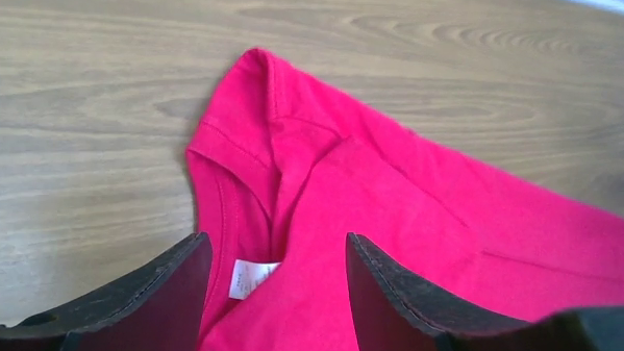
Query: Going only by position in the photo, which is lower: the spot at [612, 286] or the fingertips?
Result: In the photo, the spot at [612, 286] appears lower than the fingertips.
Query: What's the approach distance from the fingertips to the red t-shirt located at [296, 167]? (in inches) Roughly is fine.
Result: Around 4 in forward.
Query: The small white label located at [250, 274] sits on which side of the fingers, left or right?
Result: For the small white label located at [250, 274], it's left.
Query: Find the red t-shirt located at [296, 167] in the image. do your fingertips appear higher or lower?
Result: In the image, the fingertips appear lower than the red t-shirt located at [296, 167].
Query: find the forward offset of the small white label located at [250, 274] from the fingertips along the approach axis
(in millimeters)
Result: Roughly 45 mm.
